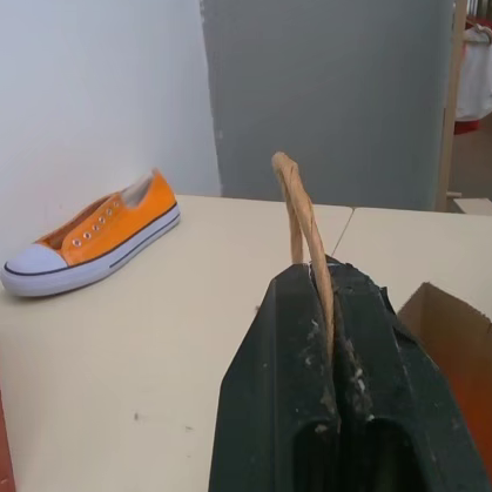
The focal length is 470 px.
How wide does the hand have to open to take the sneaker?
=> Roughly 78mm.
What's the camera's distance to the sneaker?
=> Roughly 527mm.
